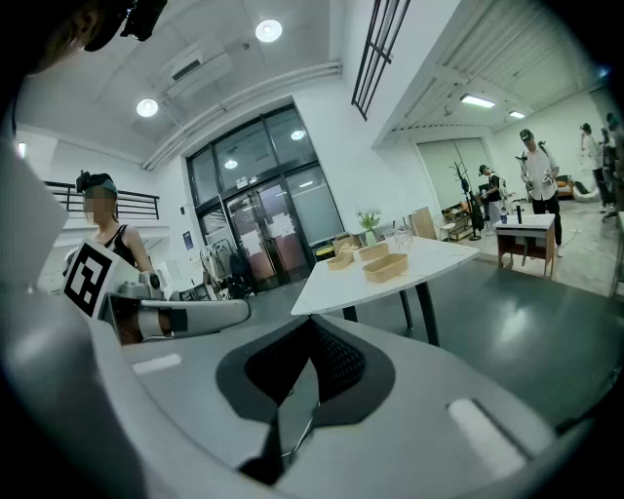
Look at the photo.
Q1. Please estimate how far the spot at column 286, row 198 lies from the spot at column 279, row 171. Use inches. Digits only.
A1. 27.0

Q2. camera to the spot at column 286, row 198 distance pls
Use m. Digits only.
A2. 3.379

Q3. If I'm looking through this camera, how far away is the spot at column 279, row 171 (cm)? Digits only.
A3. 327.3

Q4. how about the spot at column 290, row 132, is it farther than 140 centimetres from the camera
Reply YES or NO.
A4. YES.

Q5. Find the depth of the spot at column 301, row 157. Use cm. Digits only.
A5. 323.0

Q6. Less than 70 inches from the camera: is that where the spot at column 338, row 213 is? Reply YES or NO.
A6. NO.

